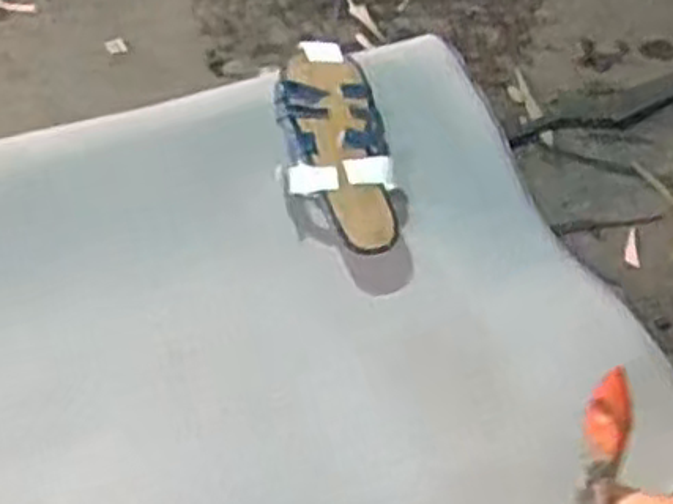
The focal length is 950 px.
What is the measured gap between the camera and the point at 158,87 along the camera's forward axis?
1.026 meters

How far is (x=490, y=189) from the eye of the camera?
3.046 feet

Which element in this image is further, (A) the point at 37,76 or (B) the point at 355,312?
(A) the point at 37,76

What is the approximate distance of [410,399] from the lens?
0.783 m

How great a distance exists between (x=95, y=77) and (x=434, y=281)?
0.448 m

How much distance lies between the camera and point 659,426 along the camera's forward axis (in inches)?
30.10

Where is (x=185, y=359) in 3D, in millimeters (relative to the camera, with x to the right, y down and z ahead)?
(-135, 96, 846)

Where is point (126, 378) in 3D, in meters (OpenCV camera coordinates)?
(-0.183, 0.111, 0.831)

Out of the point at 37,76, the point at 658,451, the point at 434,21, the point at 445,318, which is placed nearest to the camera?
the point at 658,451

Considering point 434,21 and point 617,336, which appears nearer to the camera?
point 617,336

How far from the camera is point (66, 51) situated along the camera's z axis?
3.514 ft

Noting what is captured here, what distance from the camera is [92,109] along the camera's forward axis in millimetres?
993

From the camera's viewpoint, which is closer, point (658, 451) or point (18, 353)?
point (658, 451)

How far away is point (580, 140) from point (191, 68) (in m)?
0.434

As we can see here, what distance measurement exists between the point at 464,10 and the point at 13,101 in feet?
1.849

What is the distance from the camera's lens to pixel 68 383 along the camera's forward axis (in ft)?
2.714

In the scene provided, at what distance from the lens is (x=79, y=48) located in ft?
3.530

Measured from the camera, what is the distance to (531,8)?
3.982ft

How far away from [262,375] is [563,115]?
0.469 metres

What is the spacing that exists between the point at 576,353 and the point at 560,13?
1.852 ft

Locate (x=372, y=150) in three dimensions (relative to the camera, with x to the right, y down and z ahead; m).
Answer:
(0.034, -0.095, 0.885)

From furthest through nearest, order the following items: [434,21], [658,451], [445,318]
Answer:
[434,21] → [445,318] → [658,451]

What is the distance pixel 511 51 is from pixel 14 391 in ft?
2.225
